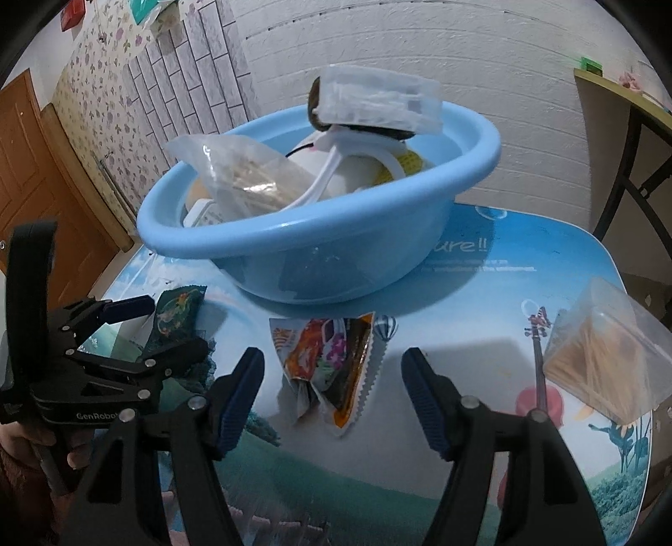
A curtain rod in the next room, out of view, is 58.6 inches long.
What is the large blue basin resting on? A table with a printed top
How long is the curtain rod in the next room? The curtain rod is 58.6 inches long.
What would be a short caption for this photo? Gripper reaching toward a small packet
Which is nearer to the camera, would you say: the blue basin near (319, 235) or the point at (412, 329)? The blue basin near (319, 235).
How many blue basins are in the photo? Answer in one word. One
